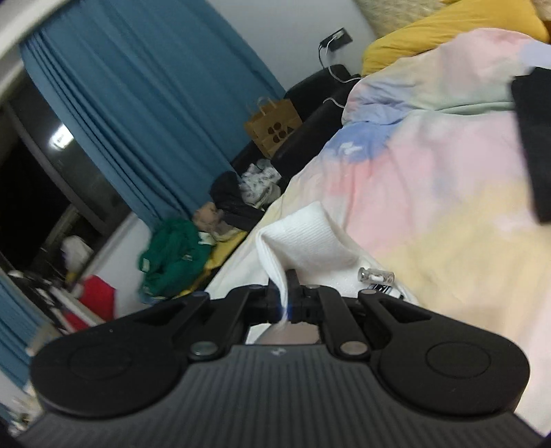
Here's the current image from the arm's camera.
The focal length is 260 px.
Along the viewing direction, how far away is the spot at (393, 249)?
0.324 m
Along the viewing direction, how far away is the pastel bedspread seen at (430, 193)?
0.336 m
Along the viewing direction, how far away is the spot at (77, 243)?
1.401 m
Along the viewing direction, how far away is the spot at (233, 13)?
1.329 m
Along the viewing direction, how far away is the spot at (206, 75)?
1.453 m
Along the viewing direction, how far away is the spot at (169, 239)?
1.164 m
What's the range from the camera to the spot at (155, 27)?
1.223 m
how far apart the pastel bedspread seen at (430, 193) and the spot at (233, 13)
1.803 m
